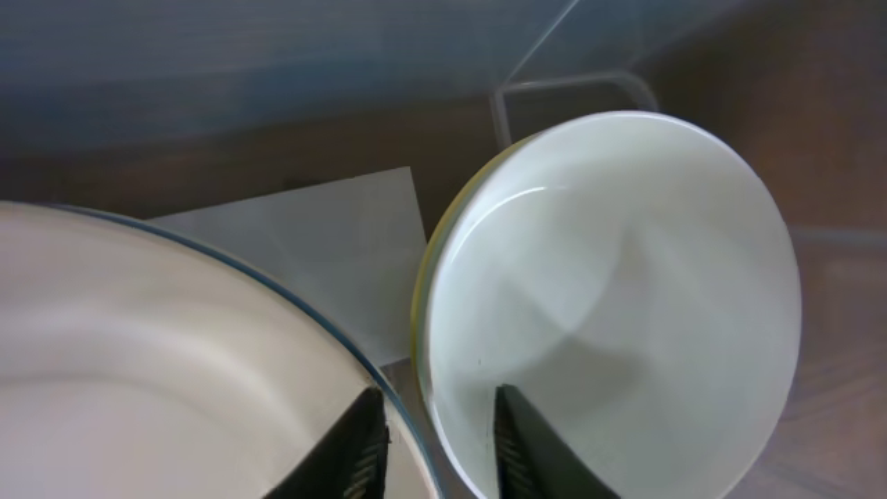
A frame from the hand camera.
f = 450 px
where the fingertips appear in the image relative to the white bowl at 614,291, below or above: Below.
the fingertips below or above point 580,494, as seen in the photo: Above.
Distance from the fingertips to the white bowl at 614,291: 10.5 centimetres.
